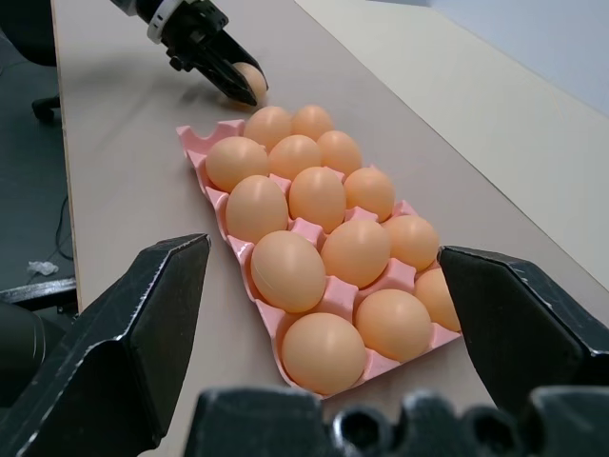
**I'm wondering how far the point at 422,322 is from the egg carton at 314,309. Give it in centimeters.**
5.8 centimeters

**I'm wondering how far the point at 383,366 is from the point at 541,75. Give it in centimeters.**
69.4 centimeters

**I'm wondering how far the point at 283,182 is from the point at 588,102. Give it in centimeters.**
61.5 centimeters

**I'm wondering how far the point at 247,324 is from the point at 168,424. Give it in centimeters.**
15.5 centimeters

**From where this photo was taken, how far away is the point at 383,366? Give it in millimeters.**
191 millimeters

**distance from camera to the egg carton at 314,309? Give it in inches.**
8.1 inches

